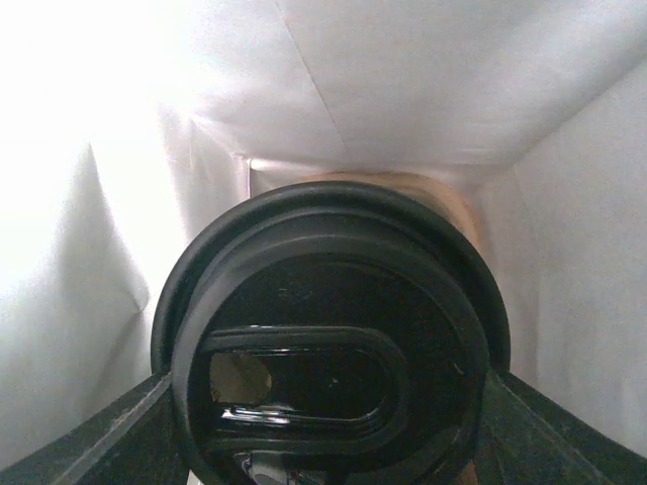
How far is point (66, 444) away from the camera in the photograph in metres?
0.060

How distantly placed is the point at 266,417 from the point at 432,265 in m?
0.049

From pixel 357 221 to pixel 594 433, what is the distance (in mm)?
54

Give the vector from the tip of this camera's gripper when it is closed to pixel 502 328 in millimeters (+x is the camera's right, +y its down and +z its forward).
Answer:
(42, -13, 0)

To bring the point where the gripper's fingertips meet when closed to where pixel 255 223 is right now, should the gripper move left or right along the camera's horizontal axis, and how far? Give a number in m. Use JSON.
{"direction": "left", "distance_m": 0.017}

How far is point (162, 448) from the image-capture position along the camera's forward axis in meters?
0.085

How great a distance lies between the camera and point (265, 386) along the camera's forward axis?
0.285 feet

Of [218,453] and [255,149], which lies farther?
[255,149]

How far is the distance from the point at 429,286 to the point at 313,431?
4.0cm

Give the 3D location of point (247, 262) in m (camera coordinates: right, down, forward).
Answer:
(-0.014, 0.004, 0.078)

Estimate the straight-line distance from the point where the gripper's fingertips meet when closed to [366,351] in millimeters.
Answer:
18

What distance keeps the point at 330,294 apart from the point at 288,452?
0.036 metres

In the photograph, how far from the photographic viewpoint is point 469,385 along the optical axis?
3.34 inches

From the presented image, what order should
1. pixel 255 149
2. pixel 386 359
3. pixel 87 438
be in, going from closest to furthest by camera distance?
1. pixel 87 438
2. pixel 386 359
3. pixel 255 149

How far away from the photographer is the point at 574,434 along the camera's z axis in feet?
0.202

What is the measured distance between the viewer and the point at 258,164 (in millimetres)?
245

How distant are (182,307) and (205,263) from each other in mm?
13

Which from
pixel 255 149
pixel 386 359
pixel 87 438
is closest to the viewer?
pixel 87 438

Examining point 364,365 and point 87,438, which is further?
point 364,365

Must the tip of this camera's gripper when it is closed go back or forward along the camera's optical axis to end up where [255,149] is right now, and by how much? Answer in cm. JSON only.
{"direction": "forward", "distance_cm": 14.3}

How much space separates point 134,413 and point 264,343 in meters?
0.027

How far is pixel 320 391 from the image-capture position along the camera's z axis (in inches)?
3.38

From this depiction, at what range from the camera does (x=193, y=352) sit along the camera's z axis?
0.081 metres

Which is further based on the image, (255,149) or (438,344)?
(255,149)

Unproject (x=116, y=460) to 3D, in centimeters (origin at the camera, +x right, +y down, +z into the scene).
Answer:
(-3.5, 3.8, 6.8)

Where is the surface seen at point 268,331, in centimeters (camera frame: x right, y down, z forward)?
(-1.1, 1.8, 8.2)

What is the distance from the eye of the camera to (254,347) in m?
0.082
